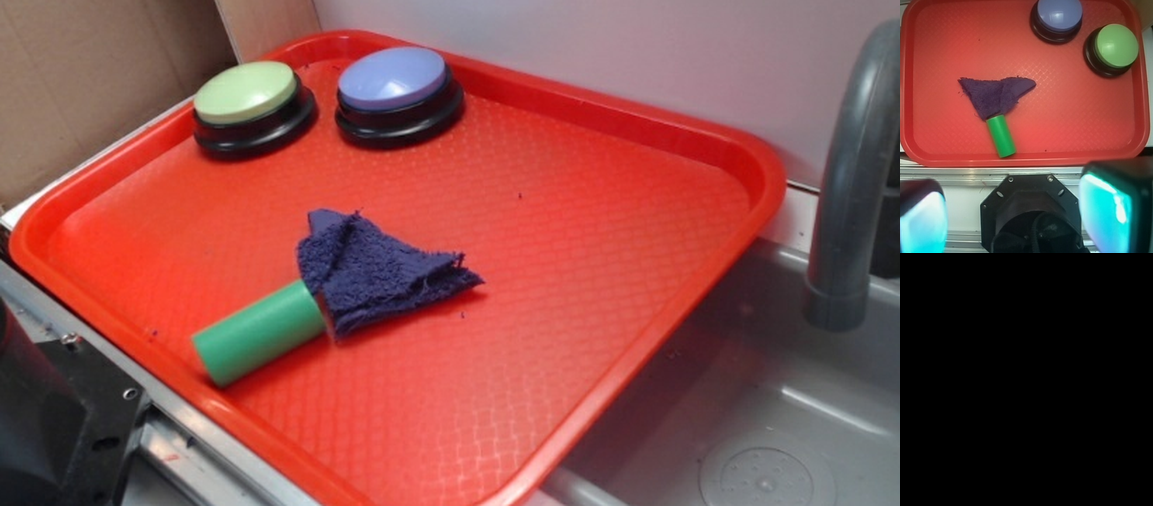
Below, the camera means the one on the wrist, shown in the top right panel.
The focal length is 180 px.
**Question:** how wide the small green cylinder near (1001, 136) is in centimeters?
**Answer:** 2.7 centimetres

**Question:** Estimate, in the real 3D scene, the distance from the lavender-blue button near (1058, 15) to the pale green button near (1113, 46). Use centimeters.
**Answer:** 9.8 centimetres

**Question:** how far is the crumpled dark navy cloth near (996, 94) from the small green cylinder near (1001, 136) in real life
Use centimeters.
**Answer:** 6.5 centimetres

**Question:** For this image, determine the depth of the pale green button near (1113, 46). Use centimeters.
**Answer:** 26.5 centimetres

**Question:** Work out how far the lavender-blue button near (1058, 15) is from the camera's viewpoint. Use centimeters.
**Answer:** 26.0 centimetres

